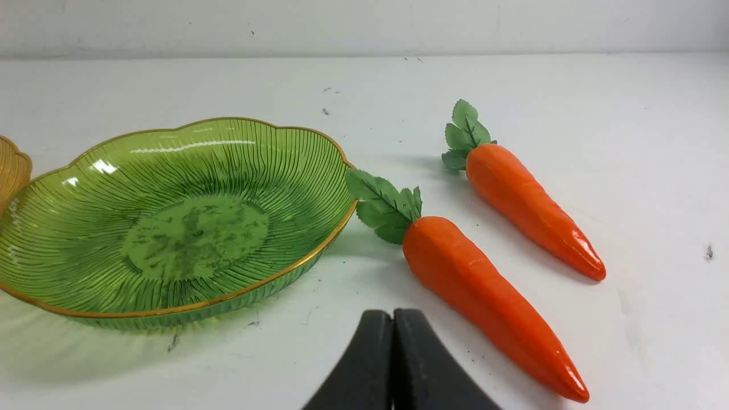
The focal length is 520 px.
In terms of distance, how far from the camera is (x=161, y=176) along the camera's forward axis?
1.449 ft

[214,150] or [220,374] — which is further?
[214,150]

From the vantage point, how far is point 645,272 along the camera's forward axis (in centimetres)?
35.0

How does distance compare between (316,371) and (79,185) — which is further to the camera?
(79,185)

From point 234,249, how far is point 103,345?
0.11m

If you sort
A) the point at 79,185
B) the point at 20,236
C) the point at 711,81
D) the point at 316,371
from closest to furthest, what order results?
1. the point at 316,371
2. the point at 20,236
3. the point at 79,185
4. the point at 711,81

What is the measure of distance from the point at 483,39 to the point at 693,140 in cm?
32.5

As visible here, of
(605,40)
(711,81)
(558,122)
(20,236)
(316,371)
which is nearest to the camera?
(316,371)

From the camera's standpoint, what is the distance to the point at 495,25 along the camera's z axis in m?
0.71

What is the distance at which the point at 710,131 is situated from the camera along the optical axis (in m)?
0.51

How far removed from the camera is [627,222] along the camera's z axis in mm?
396

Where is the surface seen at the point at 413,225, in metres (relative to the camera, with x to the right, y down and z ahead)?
(0.025, 0.007, 0.337)

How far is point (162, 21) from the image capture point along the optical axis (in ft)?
2.44

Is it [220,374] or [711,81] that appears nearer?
[220,374]

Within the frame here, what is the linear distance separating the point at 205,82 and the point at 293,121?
0.610 feet

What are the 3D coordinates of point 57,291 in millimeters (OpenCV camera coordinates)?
(-204, 49, 333)

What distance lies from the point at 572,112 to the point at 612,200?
0.17m

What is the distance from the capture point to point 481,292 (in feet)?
0.95

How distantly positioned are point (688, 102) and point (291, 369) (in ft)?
1.73

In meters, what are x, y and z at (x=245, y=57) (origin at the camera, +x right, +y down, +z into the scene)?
(-0.191, -0.230, 0.759)

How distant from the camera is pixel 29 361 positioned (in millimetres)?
303

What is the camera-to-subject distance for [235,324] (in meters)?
0.32

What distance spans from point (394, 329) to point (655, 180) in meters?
0.42
